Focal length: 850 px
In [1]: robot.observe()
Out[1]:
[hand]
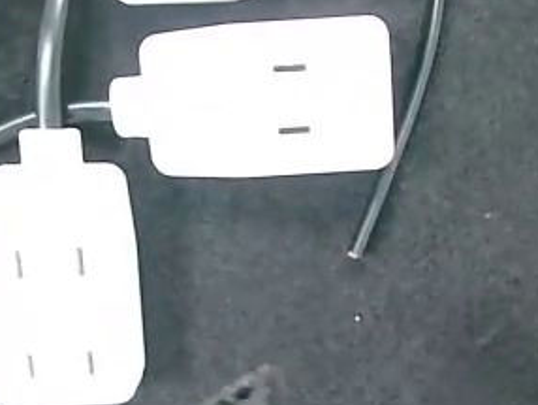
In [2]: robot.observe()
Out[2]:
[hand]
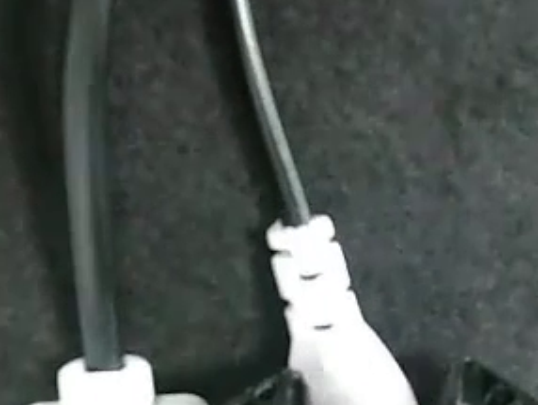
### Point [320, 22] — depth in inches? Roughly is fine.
About 4 inches

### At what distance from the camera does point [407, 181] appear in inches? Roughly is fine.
About 5 inches

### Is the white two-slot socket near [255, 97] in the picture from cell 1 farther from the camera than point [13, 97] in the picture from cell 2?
Yes

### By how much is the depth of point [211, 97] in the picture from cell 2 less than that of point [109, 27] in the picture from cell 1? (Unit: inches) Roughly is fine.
3 inches

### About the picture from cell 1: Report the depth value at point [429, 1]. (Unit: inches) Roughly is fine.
About 7 inches

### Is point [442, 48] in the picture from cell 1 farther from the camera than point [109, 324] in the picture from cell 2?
Yes

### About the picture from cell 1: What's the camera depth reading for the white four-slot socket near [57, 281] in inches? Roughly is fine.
About 7 inches

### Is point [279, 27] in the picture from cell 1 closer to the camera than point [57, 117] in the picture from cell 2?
No

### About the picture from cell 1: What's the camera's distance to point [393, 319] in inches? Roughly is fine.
About 8 inches

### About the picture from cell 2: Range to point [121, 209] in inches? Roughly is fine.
About 4 inches

